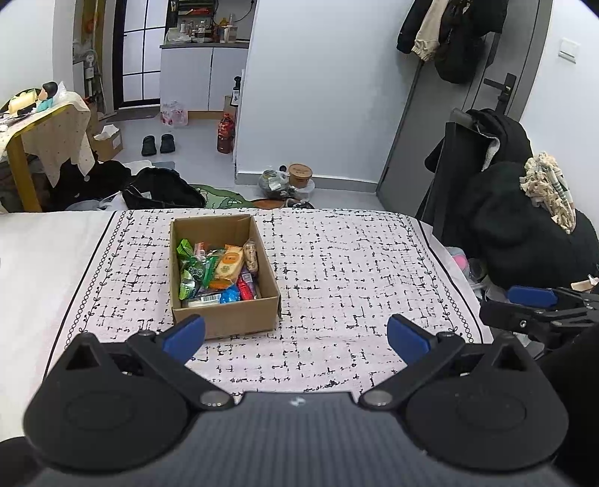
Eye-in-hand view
the red bottle seen at (225, 135) or the black bag seen at (161, 193) in front: black bag
range delta the spot at pixel (182, 102) minus the spot at pixel (58, 246) (centimeters): 175.1
the spot at pixel (438, 66) observed depth (centimeters): 95.1
real distance the spot at pixel (438, 66) to the spot at pixel (383, 100) (centimeters): 47.3
nearest to cam (the spot at pixel (383, 100)|the spot at pixel (348, 156)): spot at pixel (383, 100)
farther of the spot at pixel (119, 269) and the spot at pixel (452, 356): spot at pixel (119, 269)
the black bag seen at (161, 193) to the red bottle seen at (225, 135) straight line (centimeters): 85.4
3D dist the spot at pixel (182, 102) to the spot at pixel (58, 246) (centimeters): 229.8
